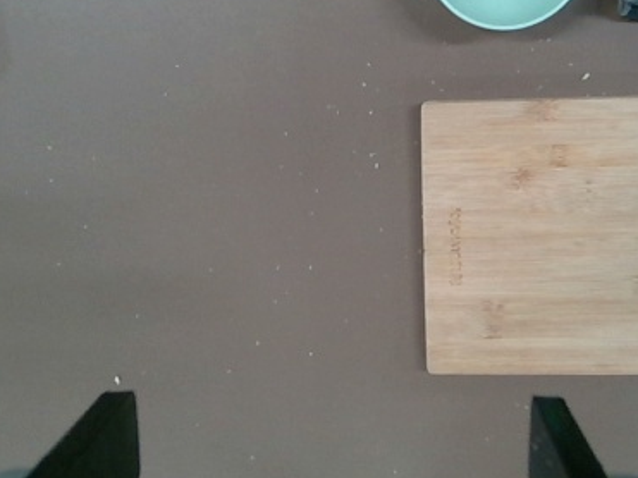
Centering the tool tip on the cutting board at (564, 208) calls for a sideways translation of 16 centimetres right.
Looking down the gripper's axis, the fingertips are behind the cutting board at (564, 208) by 38 centimetres.
